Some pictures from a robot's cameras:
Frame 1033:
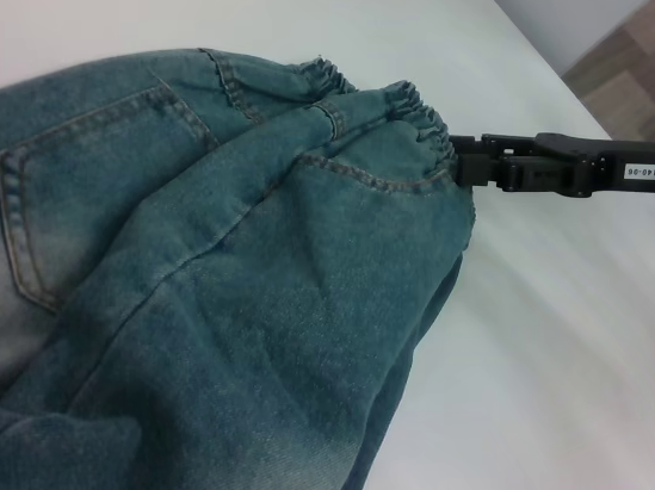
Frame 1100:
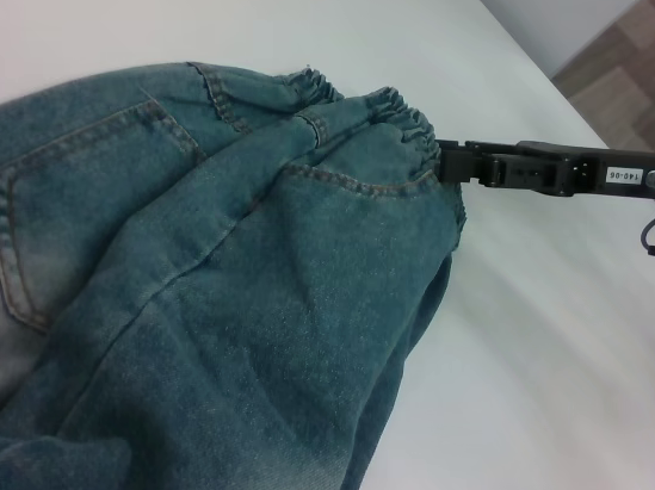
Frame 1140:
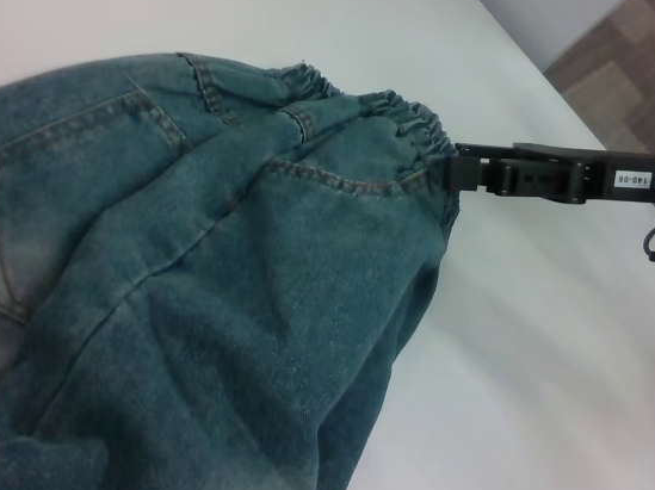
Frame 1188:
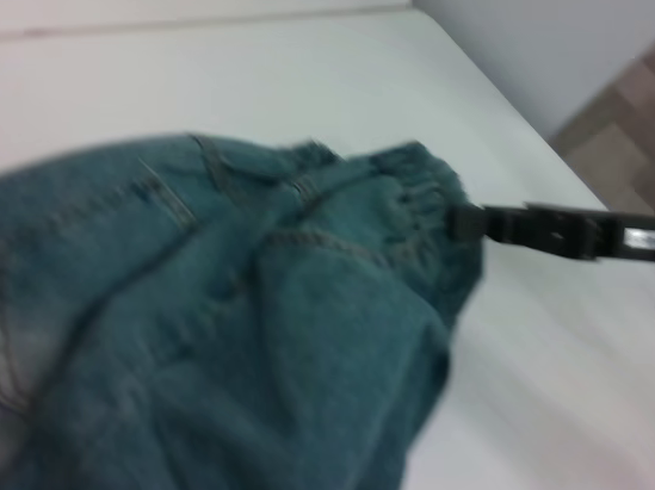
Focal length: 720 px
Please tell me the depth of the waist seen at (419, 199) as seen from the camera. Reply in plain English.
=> Estimated at 404 millimetres.
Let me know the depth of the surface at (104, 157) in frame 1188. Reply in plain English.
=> Estimated at 359 millimetres.
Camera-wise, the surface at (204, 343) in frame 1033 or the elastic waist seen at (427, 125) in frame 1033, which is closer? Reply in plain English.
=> Looks like the surface at (204, 343) in frame 1033.
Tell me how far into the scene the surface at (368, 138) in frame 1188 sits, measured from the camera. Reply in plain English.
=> 536 millimetres.
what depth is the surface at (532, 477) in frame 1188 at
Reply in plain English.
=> About 415 millimetres.
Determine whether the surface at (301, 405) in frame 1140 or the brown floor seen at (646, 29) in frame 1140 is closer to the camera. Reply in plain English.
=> The nearer one is the surface at (301, 405) in frame 1140.
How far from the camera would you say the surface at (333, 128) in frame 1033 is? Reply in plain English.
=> Around 378 millimetres.
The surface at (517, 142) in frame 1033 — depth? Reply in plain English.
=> Approximately 418 millimetres.
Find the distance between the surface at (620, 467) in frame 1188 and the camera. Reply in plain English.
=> 468 millimetres from the camera.
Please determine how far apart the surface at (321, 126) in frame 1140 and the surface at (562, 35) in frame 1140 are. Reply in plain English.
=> Somewhere around 424 millimetres.
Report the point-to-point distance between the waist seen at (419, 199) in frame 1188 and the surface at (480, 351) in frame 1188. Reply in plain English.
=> About 115 millimetres apart.
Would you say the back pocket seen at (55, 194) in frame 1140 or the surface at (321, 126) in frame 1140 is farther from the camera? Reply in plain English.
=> The surface at (321, 126) in frame 1140, by depth.
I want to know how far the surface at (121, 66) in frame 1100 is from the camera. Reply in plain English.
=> Looks like 388 millimetres.
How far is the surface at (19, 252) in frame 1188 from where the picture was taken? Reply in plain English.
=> Looks like 305 millimetres.
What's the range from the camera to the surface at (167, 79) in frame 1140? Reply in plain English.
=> It's 384 millimetres away.
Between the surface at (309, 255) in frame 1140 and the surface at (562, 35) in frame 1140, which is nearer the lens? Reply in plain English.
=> The surface at (309, 255) in frame 1140 sits closer.
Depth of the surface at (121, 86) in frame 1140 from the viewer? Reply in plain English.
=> Looks like 363 millimetres.
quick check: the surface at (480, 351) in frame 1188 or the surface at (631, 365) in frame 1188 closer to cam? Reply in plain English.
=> The surface at (480, 351) in frame 1188 is closer to the camera.
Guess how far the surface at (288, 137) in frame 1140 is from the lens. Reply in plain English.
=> Estimated at 370 millimetres.
